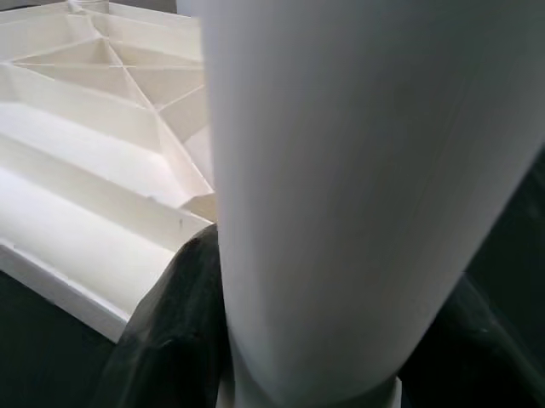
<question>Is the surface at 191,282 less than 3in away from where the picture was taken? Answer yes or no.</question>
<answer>Yes.</answer>
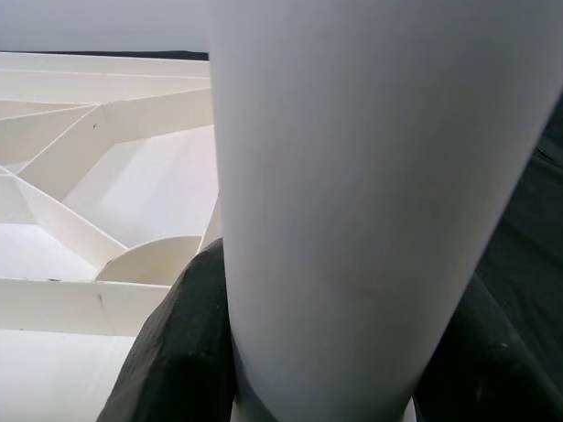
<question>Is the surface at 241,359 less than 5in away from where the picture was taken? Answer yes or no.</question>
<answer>Yes.</answer>
